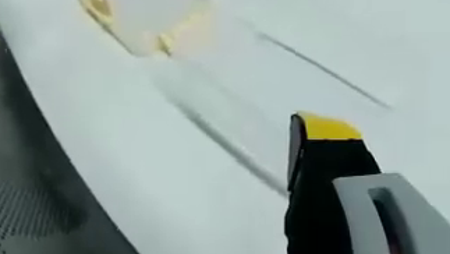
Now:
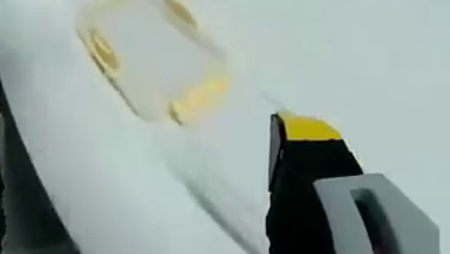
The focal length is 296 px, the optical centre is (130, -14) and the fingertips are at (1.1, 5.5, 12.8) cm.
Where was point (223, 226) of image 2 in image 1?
[220, 141]
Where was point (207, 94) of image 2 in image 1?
[194, 29]
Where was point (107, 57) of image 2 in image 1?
[101, 6]
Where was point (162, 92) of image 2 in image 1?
[152, 32]
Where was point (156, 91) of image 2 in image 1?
[146, 32]
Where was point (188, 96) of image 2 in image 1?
[176, 32]
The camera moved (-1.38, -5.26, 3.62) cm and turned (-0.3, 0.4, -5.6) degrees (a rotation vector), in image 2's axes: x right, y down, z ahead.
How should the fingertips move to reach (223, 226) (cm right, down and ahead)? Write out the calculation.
Match in image 1: (220, 141)
Lens distortion: too large to triangulate
Depth ≈ 15.1 cm
Right of the camera ≈ 6.6 cm
Down from the camera ≈ 17.1 cm
Offset = (right, down, depth) − fingertips = (6.6, 17.1, 15.1) − (1.1, 5.5, 12.8) = (5.5, 11.6, 2.3) cm
Would closing now pinch that exact spot? no
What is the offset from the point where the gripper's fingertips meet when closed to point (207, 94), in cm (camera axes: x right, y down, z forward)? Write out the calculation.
Match in image 1: (194, 29)
Lens distortion: too large to triangulate
Depth ≈ 25.4 cm
Right of the camera ≈ 7.1 cm
Down from the camera ≈ 10.0 cm
Offset = (right, down, depth) − fingertips = (7.1, 10.0, 25.4) − (1.1, 5.5, 12.8) = (6.0, 4.5, 12.6) cm
Would closing now pinch that exact spot? no
